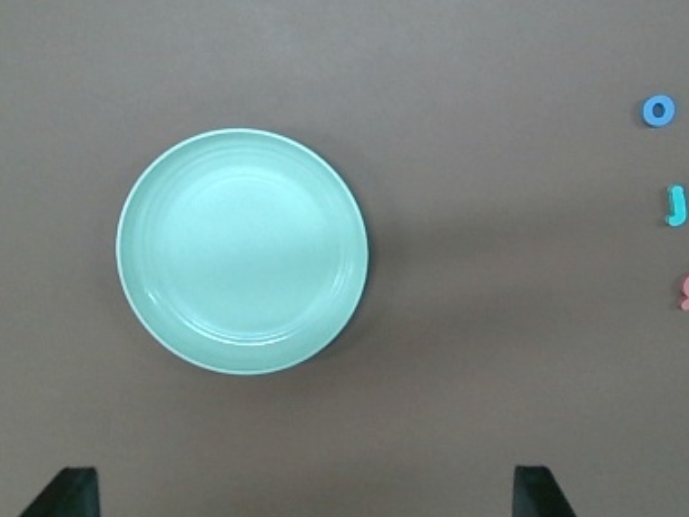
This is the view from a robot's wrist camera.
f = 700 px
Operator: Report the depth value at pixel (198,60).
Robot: 54.3 centimeters
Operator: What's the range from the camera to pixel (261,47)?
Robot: 54.0 centimeters
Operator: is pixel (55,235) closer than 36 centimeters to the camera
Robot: no
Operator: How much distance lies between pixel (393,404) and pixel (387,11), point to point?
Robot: 32.2 centimeters
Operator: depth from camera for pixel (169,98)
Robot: 54.9 centimeters
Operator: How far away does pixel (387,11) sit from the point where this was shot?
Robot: 53.3 centimeters
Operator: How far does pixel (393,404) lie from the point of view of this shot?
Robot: 60.1 centimeters
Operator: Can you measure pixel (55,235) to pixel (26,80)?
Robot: 12.6 centimeters
